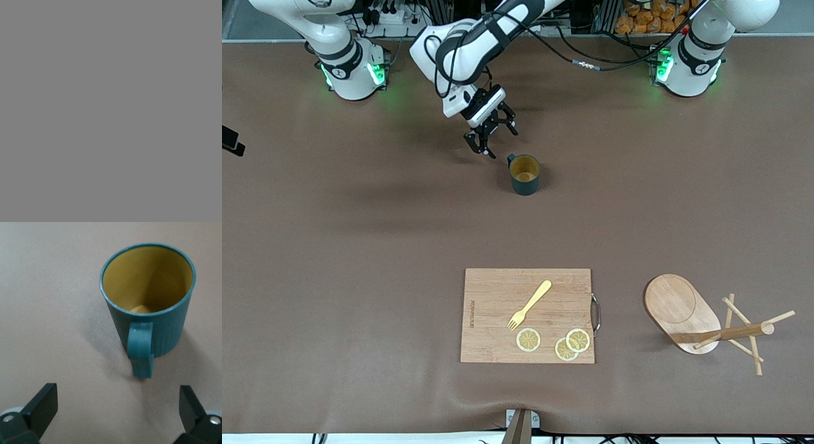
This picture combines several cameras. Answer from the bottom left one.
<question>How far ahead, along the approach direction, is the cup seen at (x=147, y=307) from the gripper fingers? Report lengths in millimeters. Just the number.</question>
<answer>116</answer>
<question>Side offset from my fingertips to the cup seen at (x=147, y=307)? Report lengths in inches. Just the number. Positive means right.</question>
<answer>1.2</answer>
